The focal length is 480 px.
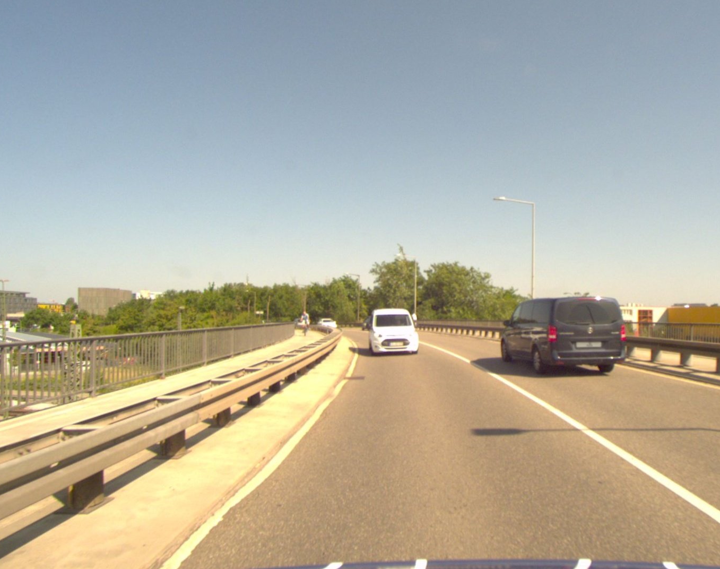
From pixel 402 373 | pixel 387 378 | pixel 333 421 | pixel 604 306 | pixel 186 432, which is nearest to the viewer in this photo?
pixel 186 432

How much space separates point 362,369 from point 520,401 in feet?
21.9

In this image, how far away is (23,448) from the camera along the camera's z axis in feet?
19.7

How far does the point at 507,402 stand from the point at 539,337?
2915 mm

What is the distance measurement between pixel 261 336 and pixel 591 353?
13493 mm

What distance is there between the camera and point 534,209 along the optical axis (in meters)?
29.7

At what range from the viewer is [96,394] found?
28.2ft

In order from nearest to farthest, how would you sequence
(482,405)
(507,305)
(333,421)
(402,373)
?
(333,421) → (482,405) → (402,373) → (507,305)

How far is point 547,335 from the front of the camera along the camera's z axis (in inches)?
397

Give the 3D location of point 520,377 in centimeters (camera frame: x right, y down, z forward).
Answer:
(401, 228, 1141)

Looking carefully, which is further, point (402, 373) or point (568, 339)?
point (402, 373)

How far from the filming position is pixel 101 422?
24.0 feet

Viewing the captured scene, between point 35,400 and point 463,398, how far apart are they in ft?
21.9

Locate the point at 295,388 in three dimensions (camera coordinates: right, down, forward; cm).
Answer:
(-129, 219, 1025)

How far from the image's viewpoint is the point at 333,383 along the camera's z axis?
11338 mm

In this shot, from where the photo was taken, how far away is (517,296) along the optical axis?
71589 millimetres

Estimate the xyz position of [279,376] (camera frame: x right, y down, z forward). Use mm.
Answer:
(-1258, 1489, 7983)

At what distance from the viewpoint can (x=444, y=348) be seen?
22.0 metres

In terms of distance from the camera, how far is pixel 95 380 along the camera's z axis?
8539 millimetres

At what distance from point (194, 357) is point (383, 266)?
198ft

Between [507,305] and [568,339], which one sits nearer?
[568,339]

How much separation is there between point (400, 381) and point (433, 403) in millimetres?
2988

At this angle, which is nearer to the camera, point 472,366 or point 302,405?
point 302,405
